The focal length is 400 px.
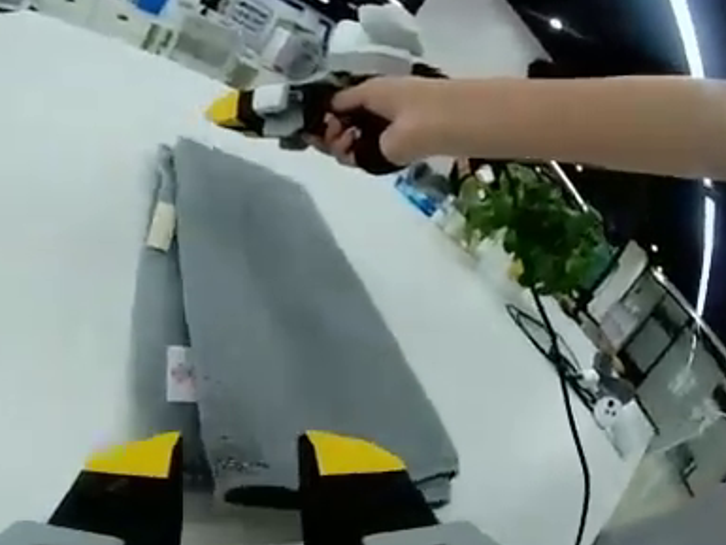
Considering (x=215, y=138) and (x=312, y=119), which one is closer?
(x=312, y=119)

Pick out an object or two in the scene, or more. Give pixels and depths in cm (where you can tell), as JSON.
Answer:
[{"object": "black cable", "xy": [566, 398]}, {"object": "grey towel", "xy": [278, 321], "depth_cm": 23.9}, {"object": "potted plant", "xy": [528, 231], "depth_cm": 83.8}]

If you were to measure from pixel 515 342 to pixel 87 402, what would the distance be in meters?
0.645

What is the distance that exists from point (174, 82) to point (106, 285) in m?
0.652

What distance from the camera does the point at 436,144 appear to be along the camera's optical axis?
0.255m

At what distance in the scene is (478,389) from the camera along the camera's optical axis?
0.395m

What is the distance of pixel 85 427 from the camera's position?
119mm

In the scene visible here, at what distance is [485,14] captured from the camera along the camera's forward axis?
120.34 inches

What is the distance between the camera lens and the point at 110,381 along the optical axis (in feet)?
0.467

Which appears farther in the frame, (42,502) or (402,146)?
(402,146)

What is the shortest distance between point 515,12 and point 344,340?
4.094 m

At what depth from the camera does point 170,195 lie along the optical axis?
0.283 meters

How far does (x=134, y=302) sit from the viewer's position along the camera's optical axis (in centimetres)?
18.7

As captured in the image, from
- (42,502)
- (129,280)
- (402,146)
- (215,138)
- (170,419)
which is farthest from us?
(215,138)

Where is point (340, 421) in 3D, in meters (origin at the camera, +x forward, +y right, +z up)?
(0.201, -0.009, -0.078)

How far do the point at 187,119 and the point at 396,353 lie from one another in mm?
441

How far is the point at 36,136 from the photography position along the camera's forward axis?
0.233m

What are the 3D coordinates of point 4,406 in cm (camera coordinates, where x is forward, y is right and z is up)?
(9.7, -12.7, -5.4)
